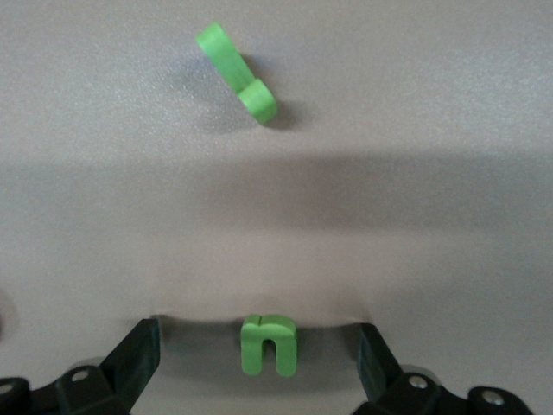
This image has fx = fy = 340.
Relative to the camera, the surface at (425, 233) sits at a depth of 0.133 m.
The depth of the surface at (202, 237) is 0.138 m.
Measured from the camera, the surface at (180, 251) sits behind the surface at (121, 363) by 0.023 m.
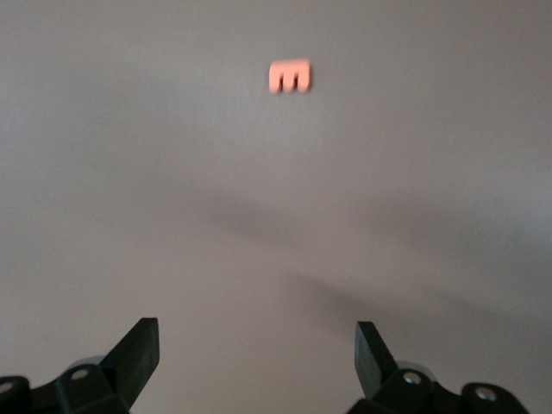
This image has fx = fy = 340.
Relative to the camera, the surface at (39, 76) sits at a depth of 0.330 m.
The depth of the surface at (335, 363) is 0.287 m.
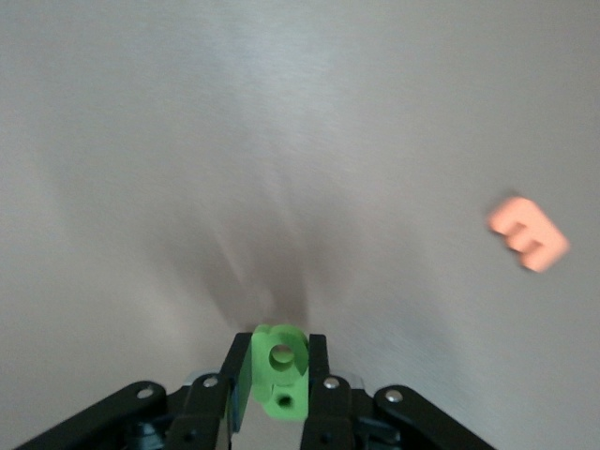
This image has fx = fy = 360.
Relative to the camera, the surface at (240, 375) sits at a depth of 0.132 m.
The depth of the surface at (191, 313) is 0.174 m.
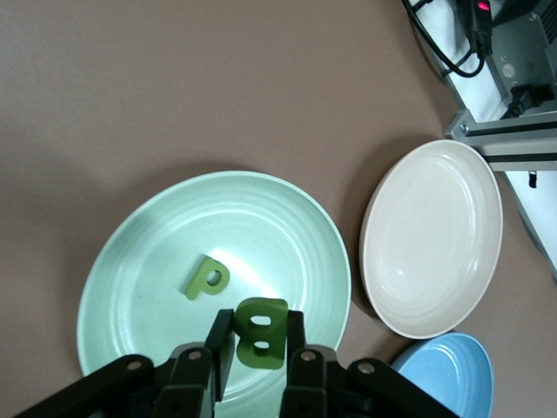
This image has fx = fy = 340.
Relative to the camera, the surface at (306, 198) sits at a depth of 0.254 m.
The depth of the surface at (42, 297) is 0.205 m.
